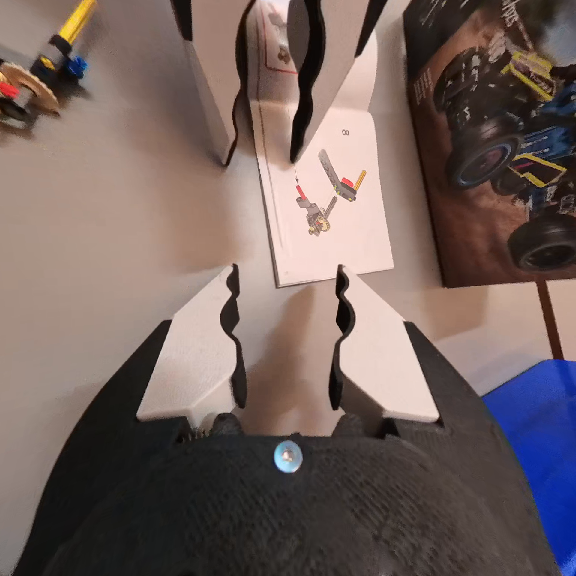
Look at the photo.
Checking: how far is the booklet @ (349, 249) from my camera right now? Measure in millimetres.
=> 191 mm
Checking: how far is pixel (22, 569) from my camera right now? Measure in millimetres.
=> 40 mm
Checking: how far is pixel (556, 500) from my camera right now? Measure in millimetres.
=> 118 mm
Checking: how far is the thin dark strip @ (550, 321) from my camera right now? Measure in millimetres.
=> 278 mm
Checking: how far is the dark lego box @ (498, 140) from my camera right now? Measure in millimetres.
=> 165 mm
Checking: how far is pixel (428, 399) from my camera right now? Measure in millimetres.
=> 64 mm
